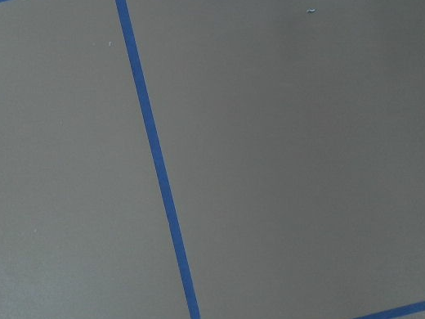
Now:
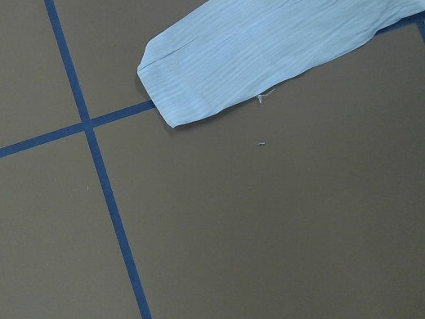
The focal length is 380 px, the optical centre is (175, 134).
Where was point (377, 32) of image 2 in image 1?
out of view
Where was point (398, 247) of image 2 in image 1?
out of view
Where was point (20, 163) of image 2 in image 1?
[35, 8]
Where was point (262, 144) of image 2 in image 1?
[312, 11]
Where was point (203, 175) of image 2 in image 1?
[241, 40]
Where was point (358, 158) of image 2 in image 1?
[416, 37]
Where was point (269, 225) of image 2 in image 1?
[308, 102]
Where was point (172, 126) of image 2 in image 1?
out of view
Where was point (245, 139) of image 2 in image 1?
[293, 4]
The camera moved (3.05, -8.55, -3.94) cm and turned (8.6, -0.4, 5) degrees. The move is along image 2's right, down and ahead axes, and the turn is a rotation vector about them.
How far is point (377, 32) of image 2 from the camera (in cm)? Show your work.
Same point in image 1: out of view, so can't triangulate
Depth ≈ 43.7 cm
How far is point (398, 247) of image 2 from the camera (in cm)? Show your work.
Same point in image 1: out of view, so can't triangulate
Depth ≈ 41.2 cm
